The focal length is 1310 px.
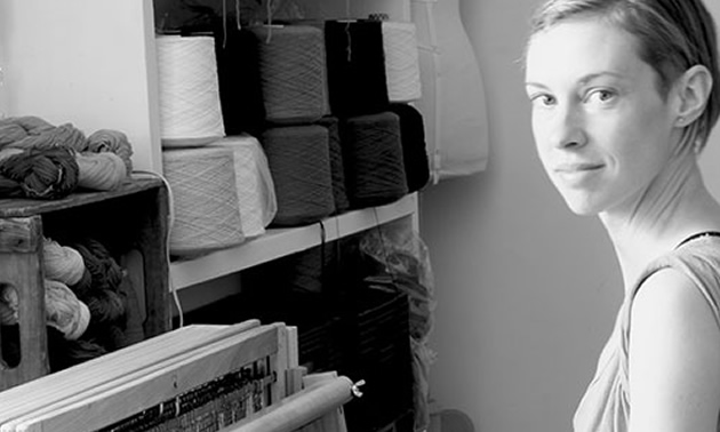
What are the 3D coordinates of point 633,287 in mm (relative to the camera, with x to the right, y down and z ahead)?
(204, 53, 975)

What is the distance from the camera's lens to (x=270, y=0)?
9.44ft

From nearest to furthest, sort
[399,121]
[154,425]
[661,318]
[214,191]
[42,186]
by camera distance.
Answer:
1. [661,318]
2. [154,425]
3. [42,186]
4. [214,191]
5. [399,121]

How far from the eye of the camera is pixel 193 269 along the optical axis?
233 cm

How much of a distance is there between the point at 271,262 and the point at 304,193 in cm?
43

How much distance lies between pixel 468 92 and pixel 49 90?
4.86ft

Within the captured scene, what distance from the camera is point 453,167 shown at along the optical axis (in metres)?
3.53

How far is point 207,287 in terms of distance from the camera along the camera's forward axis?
2986mm

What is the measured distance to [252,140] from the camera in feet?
8.14

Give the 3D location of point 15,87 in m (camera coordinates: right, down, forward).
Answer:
(-0.61, -0.23, 2.30)

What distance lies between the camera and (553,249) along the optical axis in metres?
3.91

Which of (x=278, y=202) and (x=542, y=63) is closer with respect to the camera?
(x=542, y=63)

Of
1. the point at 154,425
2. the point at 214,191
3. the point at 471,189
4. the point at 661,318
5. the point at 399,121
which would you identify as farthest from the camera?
the point at 471,189

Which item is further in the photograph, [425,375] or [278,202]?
[425,375]

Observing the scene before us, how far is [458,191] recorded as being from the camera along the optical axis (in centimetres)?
387

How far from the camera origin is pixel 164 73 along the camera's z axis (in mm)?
2232

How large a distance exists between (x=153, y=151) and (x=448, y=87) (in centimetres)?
138

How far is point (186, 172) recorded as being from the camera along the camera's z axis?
2246 mm

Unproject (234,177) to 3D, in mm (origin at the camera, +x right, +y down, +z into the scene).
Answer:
(-227, -69, 2371)

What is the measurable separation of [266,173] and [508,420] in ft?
5.70

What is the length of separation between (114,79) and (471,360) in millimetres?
2012

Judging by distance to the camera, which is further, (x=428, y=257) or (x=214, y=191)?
(x=428, y=257)

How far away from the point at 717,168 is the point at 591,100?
2997mm
